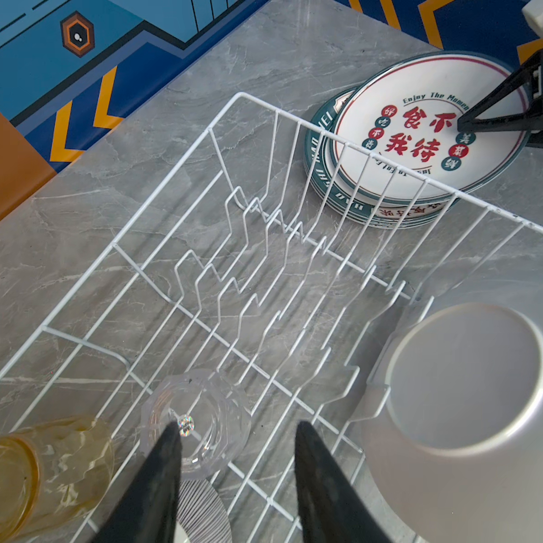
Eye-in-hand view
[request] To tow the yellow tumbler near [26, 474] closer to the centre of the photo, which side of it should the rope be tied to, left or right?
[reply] Right.
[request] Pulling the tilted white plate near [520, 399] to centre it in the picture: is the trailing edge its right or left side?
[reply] Right.
